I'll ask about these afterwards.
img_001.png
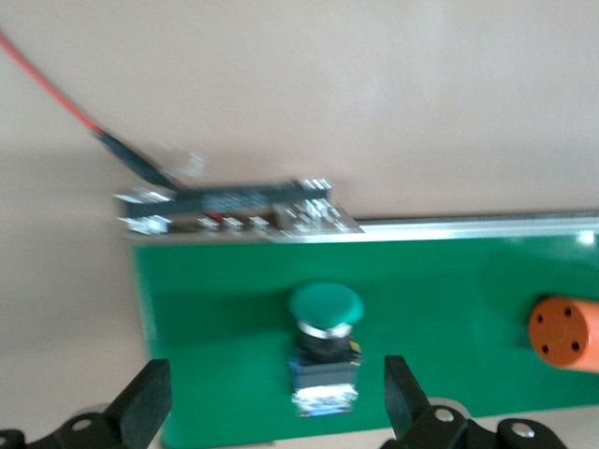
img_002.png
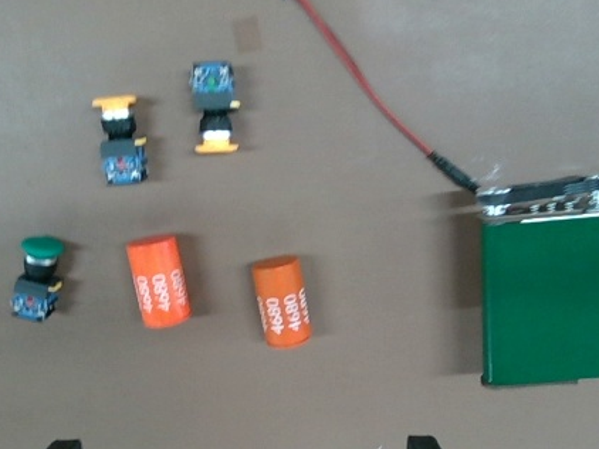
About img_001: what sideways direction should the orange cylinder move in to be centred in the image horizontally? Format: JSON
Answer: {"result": "left"}
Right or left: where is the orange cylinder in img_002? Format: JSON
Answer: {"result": "left"}
